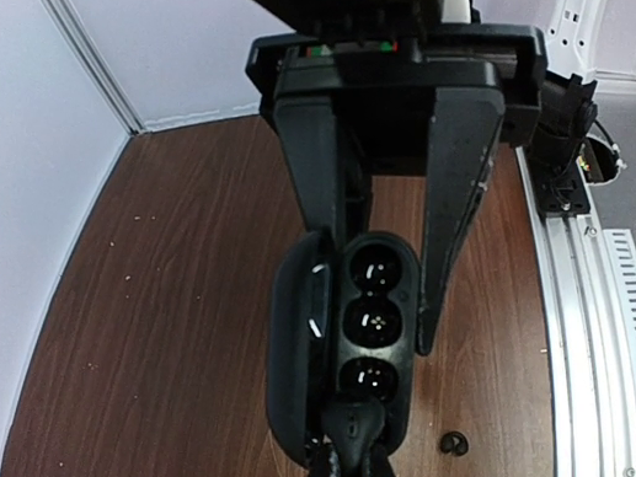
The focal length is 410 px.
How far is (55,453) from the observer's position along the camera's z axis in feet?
1.389

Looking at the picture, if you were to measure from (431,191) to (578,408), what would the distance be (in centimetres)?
35.0

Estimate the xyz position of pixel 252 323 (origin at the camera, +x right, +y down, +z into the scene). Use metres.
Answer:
(-0.076, 0.098, 0.466)

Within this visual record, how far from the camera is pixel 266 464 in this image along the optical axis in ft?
1.214

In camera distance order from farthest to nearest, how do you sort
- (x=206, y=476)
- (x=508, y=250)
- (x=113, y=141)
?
(x=113, y=141), (x=508, y=250), (x=206, y=476)

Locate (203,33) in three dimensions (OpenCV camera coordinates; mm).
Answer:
(-200, -350, 636)

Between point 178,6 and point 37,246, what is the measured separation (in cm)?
46.0

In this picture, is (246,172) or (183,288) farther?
(246,172)

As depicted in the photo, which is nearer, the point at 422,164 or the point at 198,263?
the point at 422,164

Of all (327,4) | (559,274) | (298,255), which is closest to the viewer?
(327,4)

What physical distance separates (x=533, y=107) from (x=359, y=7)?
79mm

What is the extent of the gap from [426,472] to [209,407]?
237 mm

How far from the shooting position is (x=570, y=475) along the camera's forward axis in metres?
0.289

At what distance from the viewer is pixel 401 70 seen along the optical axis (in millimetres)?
111

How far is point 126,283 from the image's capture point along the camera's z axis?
554 mm

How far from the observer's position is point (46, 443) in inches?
17.11

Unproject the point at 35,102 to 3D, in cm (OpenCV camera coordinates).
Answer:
(-48.9, -23.3, 57.7)

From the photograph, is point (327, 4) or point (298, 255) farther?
point (298, 255)

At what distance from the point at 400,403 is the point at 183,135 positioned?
0.719 meters

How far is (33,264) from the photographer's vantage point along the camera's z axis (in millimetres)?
577

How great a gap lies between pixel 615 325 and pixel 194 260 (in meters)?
0.519

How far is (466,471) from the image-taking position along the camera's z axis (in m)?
0.320

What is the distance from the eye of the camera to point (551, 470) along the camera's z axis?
29.6 cm
